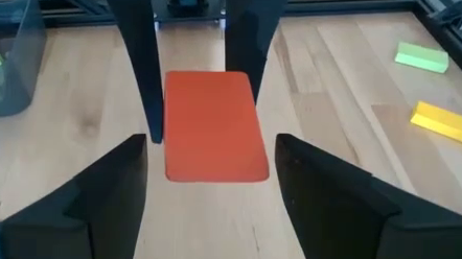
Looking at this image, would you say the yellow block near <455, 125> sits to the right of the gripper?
yes

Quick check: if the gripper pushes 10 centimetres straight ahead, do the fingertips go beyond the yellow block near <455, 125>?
no

